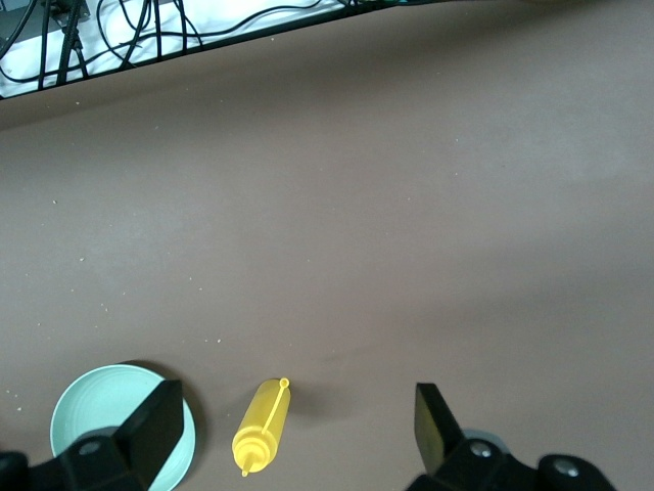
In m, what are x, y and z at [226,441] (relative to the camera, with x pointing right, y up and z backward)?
(-0.147, -0.276, -0.559)

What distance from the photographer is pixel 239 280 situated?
54.8cm

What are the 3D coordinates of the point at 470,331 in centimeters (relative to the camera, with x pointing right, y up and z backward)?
(19.5, -11.7, -54.6)

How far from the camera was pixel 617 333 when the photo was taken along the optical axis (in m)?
0.543

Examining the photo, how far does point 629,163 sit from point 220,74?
1.873ft

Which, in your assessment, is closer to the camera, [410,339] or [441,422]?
[441,422]

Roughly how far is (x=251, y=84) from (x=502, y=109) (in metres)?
0.341

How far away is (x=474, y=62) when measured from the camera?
0.530 metres

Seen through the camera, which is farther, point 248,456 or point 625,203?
point 625,203

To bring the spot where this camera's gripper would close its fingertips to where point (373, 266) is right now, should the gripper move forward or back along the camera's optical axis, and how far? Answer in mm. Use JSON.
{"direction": "forward", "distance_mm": 380}

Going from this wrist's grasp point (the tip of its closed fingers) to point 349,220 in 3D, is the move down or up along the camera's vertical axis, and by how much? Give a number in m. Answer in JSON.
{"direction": "up", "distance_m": 0.097}

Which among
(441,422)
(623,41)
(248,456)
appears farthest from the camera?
(623,41)

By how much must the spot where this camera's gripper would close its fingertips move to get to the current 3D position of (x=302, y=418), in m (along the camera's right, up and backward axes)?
(-0.027, -0.182, -0.392)

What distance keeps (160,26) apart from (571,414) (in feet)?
2.571

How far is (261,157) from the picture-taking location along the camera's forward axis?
54.0 centimetres

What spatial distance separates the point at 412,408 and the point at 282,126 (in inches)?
16.93

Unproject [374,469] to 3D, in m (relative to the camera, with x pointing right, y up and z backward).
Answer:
(0.064, -0.314, -0.556)

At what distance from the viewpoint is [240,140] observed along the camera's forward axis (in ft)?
1.769

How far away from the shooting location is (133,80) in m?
0.538

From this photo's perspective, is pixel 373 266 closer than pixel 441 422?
No

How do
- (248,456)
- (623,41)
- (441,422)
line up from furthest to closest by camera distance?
(623,41) > (248,456) > (441,422)

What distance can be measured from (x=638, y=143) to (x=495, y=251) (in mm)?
241

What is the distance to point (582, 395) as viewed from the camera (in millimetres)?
547

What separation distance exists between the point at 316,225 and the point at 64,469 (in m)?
0.455

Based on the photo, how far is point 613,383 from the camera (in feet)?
1.791

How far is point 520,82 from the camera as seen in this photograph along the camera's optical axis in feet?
1.740

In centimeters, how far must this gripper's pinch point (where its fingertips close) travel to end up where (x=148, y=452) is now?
6.2
